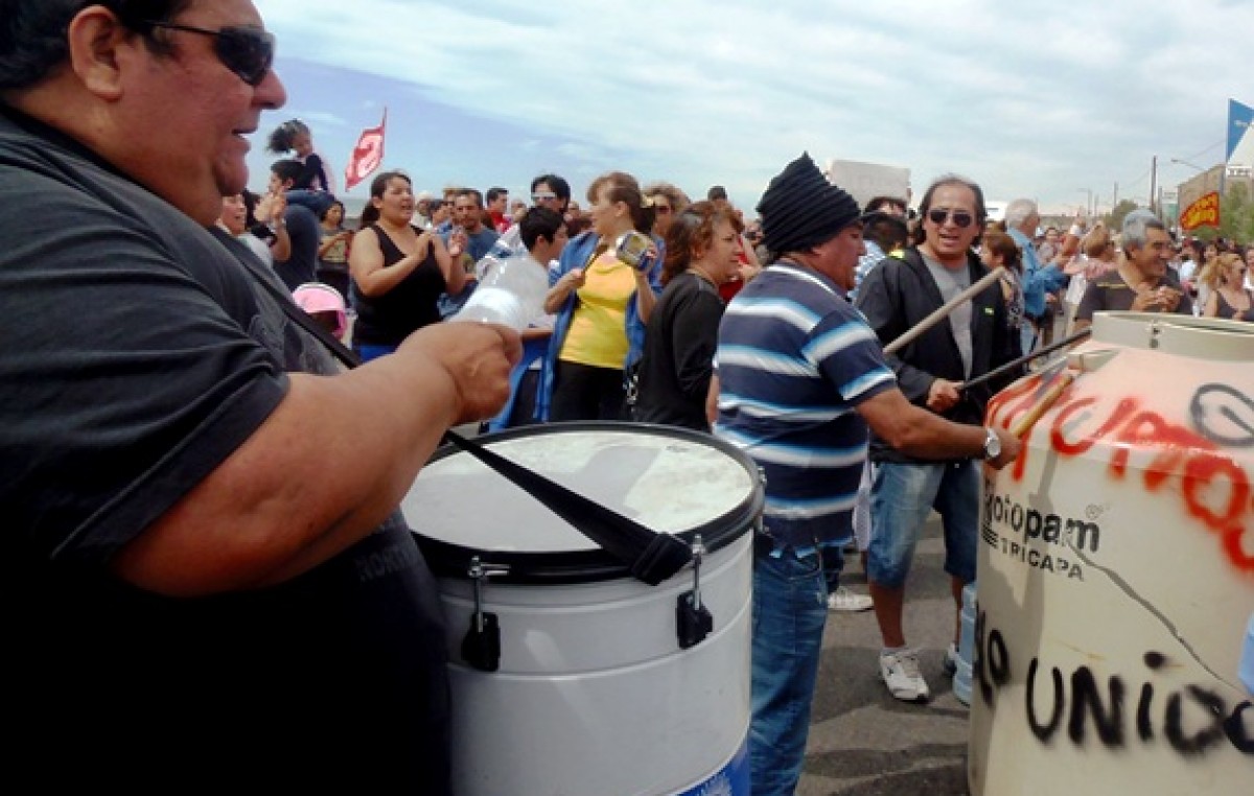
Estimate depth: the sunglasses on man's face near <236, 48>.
1657 mm
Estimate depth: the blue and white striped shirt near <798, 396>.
2974 mm
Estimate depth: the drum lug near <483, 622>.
1834 mm
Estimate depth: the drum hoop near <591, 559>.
1801 mm
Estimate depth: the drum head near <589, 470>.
2213 mm
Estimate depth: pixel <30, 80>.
1555 mm
